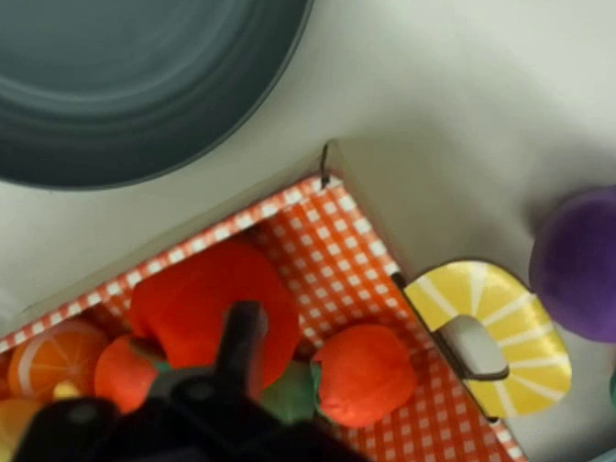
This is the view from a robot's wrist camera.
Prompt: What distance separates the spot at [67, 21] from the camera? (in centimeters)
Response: 31.2 centimeters

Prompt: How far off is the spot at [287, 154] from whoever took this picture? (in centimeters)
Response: 33.5 centimeters

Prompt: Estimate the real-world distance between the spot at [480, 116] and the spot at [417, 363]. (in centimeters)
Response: 14.3 centimeters

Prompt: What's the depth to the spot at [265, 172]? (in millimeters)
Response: 340 millimeters

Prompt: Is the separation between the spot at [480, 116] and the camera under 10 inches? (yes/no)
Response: No

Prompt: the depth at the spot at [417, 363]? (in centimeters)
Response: 37.5 centimeters

